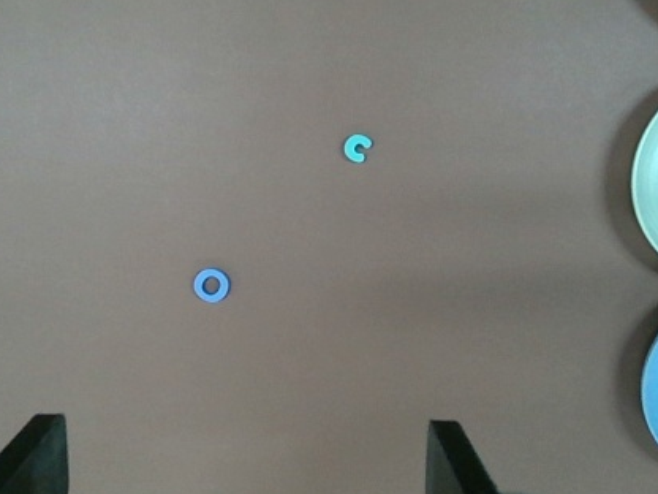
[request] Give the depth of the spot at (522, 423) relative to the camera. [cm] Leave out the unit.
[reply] 63.1
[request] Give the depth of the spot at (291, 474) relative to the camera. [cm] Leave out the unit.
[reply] 62.7
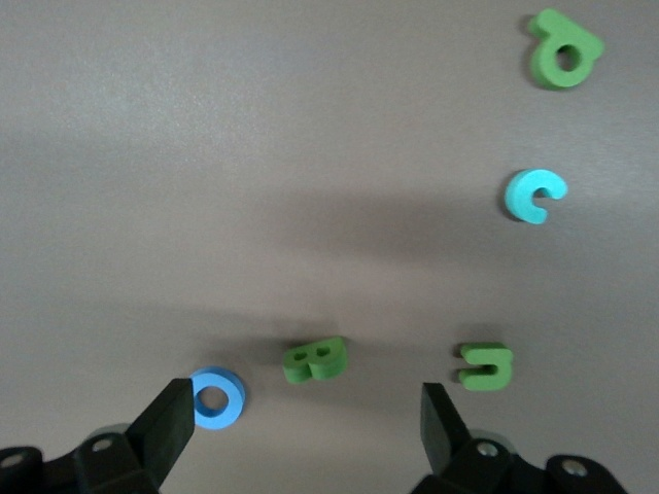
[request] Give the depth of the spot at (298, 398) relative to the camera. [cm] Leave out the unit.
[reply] 21.3
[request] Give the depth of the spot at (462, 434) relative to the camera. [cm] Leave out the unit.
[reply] 11.6
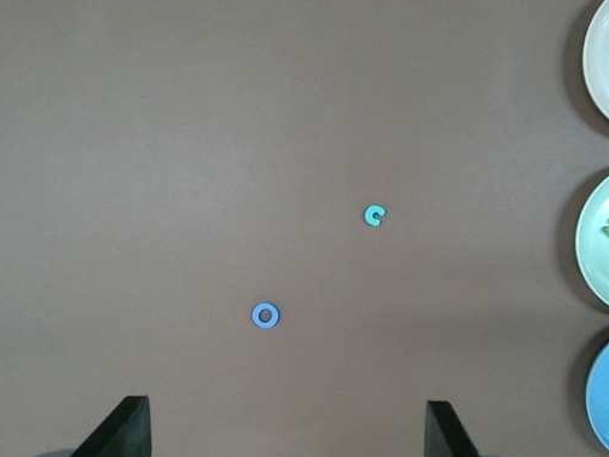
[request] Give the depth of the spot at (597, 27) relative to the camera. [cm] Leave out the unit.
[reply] 56.7
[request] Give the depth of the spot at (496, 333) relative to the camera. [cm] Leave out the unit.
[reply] 59.7
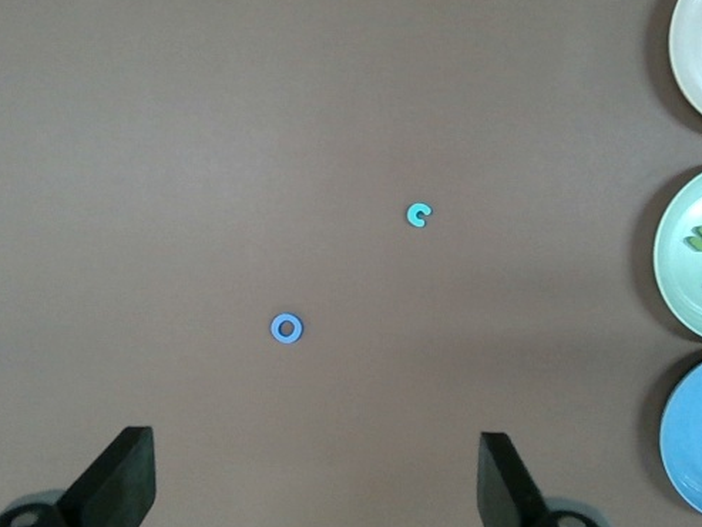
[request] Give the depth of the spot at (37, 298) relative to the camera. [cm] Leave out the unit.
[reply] 61.6
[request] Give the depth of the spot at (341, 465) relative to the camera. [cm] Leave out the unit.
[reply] 62.8
